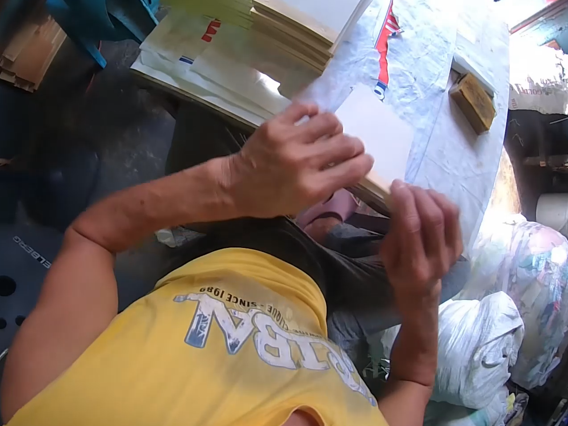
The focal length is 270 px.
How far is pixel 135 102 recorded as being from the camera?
1000 mm

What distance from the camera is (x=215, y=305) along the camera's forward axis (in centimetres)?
26.0

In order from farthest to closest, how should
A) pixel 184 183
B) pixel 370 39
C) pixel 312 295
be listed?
1. pixel 312 295
2. pixel 370 39
3. pixel 184 183

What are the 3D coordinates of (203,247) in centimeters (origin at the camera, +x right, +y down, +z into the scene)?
(-14.8, 6.6, 49.0)

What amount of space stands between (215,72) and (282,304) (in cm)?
30.1

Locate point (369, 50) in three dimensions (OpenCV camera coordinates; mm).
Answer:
(136, -230, 335)

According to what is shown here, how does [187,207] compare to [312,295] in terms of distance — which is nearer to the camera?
[187,207]

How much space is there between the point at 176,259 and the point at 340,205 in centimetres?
49.6

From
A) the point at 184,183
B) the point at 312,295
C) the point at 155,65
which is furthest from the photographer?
the point at 312,295

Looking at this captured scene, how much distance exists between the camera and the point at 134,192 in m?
0.262

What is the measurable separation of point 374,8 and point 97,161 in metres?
1.161

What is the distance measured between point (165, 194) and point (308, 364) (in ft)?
0.726

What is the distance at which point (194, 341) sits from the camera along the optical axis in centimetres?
20.3

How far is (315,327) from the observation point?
0.369m

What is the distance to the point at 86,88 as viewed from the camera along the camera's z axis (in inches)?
37.04

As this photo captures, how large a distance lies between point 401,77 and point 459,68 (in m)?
0.137

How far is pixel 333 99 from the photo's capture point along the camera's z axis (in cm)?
33.7

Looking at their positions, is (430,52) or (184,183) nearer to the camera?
(184,183)

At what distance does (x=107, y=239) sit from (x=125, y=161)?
90.9 cm

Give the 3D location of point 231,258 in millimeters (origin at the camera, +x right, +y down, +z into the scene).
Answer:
(-80, 72, 417)

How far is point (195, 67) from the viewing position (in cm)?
29.8

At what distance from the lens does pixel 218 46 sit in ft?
0.984
